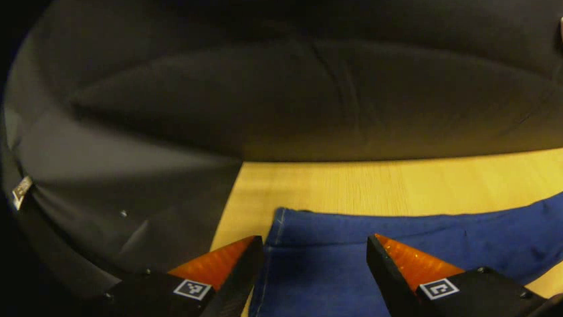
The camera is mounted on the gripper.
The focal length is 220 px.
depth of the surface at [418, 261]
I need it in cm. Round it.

About 9 cm

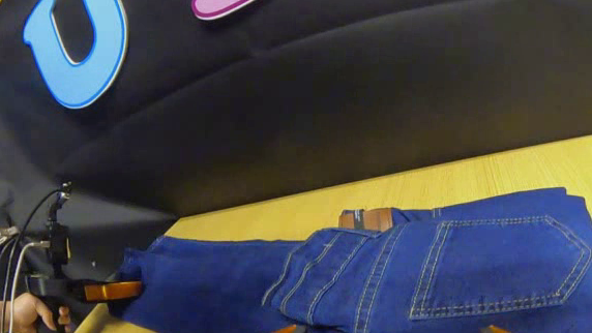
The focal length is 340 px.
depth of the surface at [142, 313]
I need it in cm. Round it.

About 40 cm

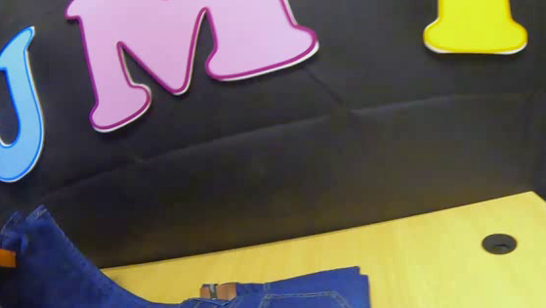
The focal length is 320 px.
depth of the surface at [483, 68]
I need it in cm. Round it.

About 39 cm

